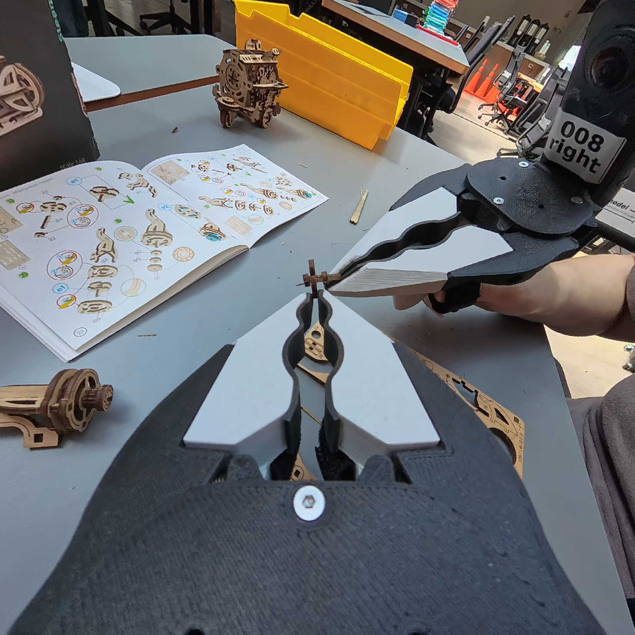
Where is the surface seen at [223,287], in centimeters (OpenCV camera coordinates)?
(-7.6, -2.4, 21.4)

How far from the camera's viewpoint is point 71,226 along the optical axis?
0.19 m

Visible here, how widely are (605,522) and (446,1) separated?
23.748 feet

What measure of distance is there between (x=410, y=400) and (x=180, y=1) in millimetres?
4511

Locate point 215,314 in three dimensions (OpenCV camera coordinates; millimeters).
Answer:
(-76, -2, 197)

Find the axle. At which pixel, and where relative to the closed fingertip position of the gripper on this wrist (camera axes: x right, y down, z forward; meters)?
(324, 277), offset (0.005, -0.008, -0.004)

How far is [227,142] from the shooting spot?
0.35m

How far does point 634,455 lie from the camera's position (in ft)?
0.72

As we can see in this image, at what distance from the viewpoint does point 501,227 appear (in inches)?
6.00

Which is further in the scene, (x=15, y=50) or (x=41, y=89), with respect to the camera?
(x=41, y=89)

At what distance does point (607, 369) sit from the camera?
158.3cm

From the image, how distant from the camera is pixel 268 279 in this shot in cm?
23.3

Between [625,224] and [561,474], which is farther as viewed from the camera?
[625,224]

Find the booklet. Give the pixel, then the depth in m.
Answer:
(137, 240), 0.199 m

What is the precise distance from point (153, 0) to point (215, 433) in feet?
16.71

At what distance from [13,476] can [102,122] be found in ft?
1.15

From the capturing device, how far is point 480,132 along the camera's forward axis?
14.757 feet

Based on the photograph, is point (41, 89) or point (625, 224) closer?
point (41, 89)

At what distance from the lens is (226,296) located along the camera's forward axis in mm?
210
